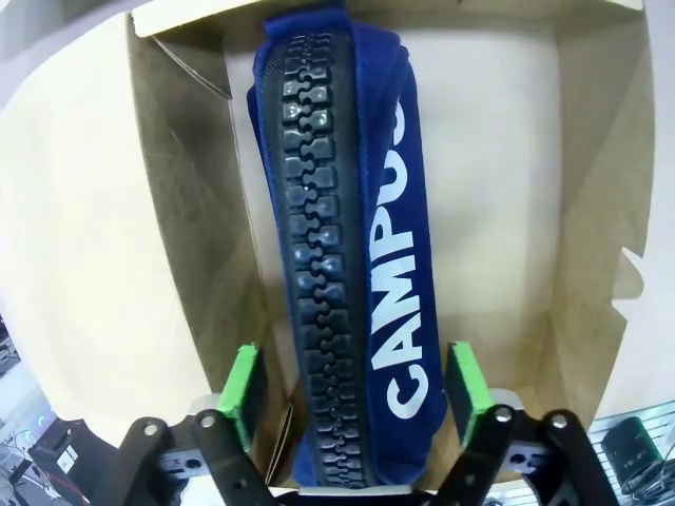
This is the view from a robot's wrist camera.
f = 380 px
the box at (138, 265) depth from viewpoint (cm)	14
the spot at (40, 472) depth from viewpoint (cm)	114
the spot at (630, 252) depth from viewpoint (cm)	12
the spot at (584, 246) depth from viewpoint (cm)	17
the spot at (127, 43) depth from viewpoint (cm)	10
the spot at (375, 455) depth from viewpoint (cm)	13
